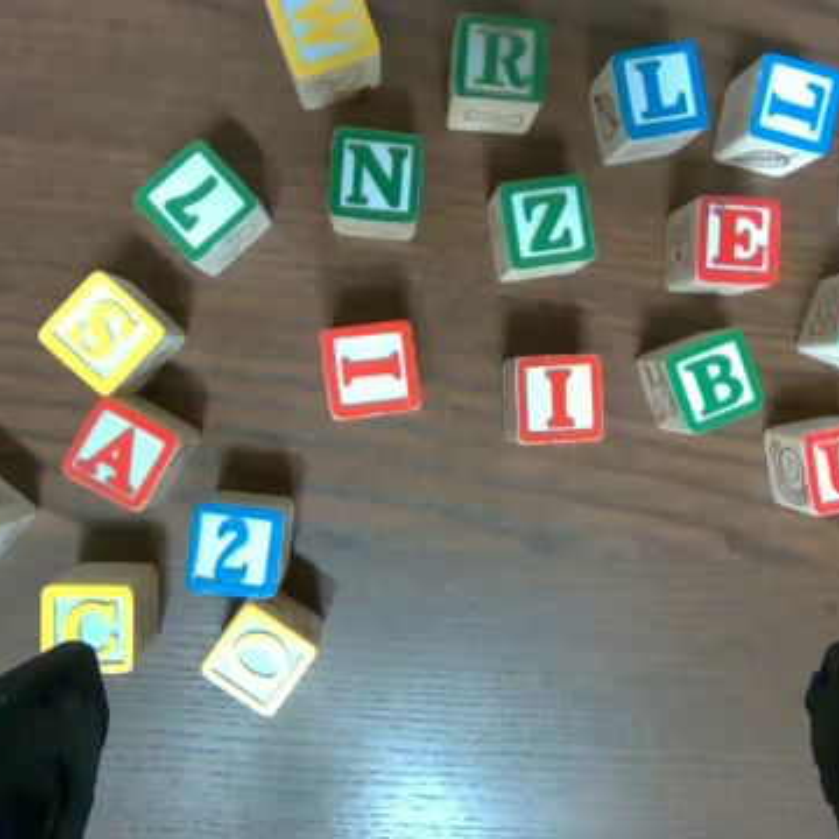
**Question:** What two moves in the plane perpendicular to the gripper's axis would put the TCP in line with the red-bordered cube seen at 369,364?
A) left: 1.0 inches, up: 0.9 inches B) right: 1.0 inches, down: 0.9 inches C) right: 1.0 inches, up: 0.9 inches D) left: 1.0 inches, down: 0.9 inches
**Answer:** D)

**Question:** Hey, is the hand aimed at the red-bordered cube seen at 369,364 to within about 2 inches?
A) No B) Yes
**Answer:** B)

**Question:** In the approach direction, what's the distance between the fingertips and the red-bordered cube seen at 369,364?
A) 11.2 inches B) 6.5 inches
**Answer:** B)

